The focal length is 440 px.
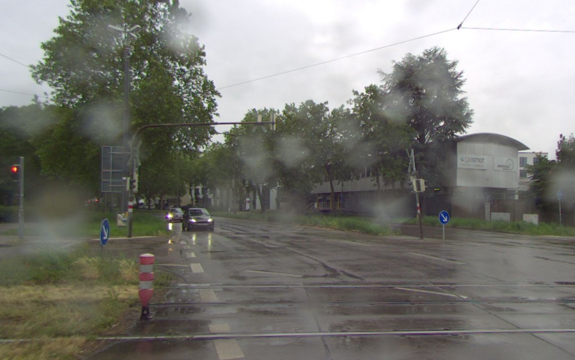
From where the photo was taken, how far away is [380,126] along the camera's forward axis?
40041 mm

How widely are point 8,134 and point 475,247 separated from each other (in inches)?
2016

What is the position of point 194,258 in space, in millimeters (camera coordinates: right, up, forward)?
(-2383, -1949, 11608)

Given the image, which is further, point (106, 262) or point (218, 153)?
point (218, 153)

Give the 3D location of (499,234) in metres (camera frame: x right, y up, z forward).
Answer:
(13.53, -3.32, 26.94)

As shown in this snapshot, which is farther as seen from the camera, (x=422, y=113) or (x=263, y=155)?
(x=263, y=155)

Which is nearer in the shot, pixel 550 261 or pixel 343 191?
pixel 550 261

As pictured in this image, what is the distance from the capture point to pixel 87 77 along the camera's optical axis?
36450 millimetres

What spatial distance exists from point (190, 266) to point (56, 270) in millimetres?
2654

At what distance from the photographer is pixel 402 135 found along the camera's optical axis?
3903 centimetres

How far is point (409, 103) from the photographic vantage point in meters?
45.5

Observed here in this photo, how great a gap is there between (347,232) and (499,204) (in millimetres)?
23084

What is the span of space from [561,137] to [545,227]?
48.8ft

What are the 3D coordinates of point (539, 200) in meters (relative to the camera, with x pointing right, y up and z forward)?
(21.80, -1.71, 36.42)

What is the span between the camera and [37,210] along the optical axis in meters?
42.8

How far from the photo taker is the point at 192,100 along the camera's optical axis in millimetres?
33992

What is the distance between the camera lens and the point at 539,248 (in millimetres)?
13914

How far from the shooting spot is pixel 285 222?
135ft

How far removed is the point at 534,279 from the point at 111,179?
79.1ft

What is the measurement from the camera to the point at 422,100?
44.3m

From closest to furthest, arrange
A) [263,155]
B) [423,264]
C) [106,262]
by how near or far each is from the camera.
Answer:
[106,262] < [423,264] < [263,155]

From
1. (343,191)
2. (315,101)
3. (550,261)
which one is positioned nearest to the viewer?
(550,261)

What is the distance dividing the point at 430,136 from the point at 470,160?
6408 mm
